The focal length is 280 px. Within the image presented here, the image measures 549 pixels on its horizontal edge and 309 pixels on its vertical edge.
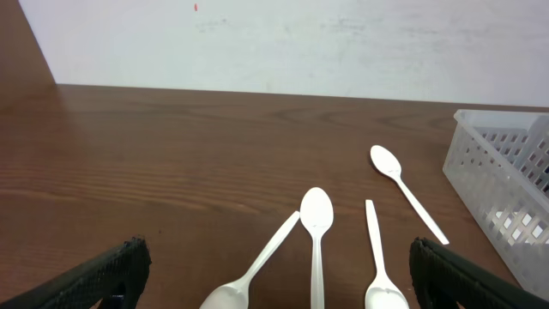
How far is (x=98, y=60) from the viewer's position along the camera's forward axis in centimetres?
60.2

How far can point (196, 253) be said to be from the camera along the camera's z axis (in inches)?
11.05

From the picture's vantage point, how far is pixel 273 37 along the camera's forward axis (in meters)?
0.539

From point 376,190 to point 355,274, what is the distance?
0.424 feet

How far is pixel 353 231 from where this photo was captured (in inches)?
12.10

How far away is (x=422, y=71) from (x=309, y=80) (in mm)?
224

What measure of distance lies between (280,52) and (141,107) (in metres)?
0.297

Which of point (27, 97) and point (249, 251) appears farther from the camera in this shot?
point (27, 97)

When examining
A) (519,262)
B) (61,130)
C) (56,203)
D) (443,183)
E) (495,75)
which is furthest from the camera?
(495,75)

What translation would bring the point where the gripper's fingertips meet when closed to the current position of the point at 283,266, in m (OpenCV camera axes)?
(0.008, 0.074, 0.175)

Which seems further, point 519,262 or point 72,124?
point 72,124

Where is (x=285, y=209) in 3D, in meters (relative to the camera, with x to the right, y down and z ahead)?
(0.010, 0.064, 0.333)

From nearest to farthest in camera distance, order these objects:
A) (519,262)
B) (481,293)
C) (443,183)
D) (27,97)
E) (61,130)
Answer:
(481,293)
(519,262)
(443,183)
(61,130)
(27,97)

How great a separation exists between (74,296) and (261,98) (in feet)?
1.807

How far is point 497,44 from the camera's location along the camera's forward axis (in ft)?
1.673

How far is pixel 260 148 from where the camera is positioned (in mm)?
439

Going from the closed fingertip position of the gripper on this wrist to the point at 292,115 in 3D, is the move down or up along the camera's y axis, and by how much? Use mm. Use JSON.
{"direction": "up", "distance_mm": 109}

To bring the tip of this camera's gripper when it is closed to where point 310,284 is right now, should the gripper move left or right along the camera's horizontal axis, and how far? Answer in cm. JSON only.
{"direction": "right", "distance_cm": 3.2}

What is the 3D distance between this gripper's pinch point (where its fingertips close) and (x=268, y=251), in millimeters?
198

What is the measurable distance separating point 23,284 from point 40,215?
3.67 inches

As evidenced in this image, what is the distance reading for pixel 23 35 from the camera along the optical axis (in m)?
0.562

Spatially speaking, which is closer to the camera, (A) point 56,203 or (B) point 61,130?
(A) point 56,203

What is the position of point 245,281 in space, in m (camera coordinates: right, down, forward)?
(-0.028, 0.115, 0.253)

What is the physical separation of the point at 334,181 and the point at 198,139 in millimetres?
230

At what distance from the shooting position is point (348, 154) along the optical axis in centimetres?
42.8

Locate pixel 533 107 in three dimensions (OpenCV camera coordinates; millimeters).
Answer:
(534, -98, 572)

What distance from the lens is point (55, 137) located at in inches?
17.98
